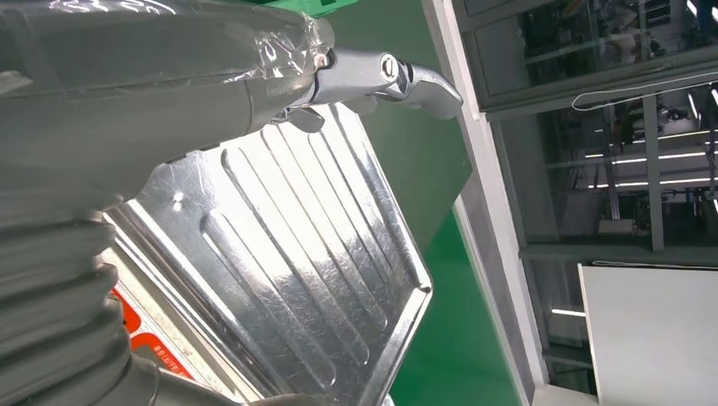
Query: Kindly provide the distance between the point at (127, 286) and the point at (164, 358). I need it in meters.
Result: 0.049 meters.
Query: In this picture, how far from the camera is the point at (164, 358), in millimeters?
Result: 204 millimeters.
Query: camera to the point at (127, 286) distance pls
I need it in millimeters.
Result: 186 millimeters.
